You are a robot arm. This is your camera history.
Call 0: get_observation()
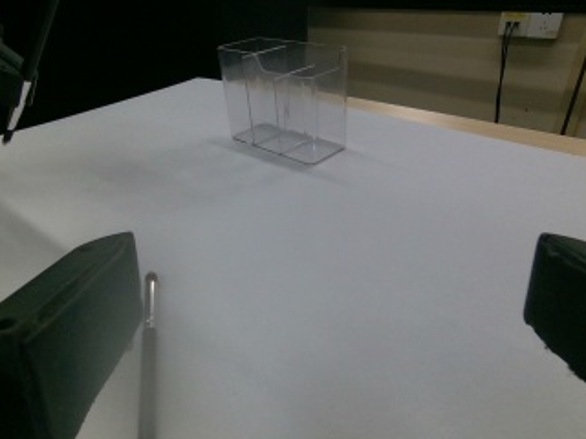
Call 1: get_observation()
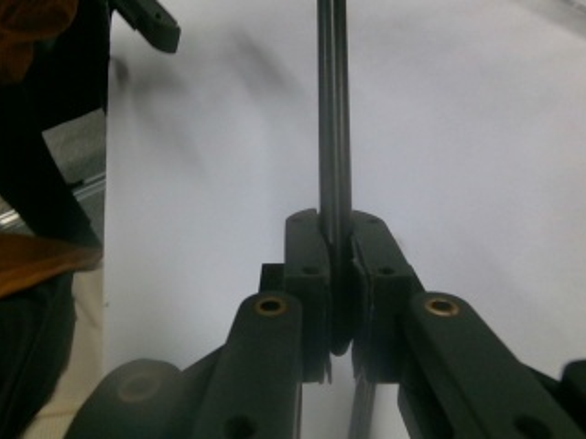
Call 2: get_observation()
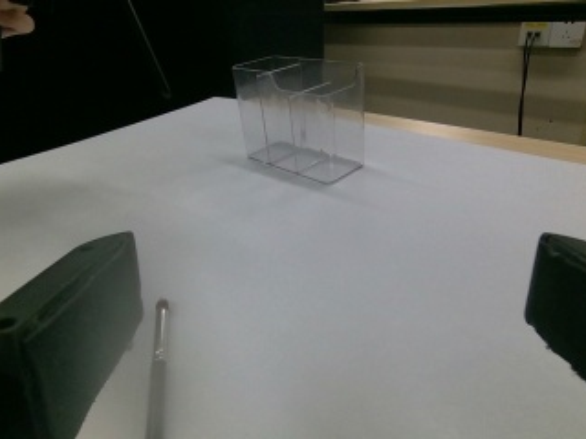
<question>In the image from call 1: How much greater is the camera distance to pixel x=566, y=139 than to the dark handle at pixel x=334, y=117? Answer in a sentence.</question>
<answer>Relative to the dark handle at pixel x=334, y=117, pixel x=566, y=139 is further back by 10.0 cm.</answer>
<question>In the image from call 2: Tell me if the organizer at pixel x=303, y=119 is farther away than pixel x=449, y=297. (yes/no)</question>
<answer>yes</answer>
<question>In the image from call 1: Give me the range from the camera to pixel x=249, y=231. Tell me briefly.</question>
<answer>Pixel x=249, y=231 lies at roughly 21.1 cm from the camera.</answer>
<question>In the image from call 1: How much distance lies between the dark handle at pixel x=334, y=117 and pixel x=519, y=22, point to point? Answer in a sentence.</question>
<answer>The actual distance between the dark handle at pixel x=334, y=117 and pixel x=519, y=22 is close to 24.6 cm.</answer>
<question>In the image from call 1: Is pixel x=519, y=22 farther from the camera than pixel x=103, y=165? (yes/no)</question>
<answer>no</answer>
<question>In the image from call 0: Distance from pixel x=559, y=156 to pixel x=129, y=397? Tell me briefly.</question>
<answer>The Euclidean distance from pixel x=129, y=397 to pixel x=559, y=156 measures 40.8 cm.</answer>
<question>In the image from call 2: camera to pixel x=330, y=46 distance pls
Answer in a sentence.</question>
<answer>From where the picture was taken, pixel x=330, y=46 is about 167.5 cm away.</answer>
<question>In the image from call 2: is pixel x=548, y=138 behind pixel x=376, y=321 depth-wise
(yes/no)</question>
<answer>yes</answer>
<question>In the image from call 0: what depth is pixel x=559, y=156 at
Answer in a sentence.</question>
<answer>Seen from the camera, pixel x=559, y=156 lies at a depth of 37.5 cm.</answer>
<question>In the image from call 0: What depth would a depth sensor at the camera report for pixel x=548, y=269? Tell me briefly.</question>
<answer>Along the camera's viewing axis, pixel x=548, y=269 is 8.0 cm out.</answer>
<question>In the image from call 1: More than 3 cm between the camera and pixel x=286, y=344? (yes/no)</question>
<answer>yes</answer>
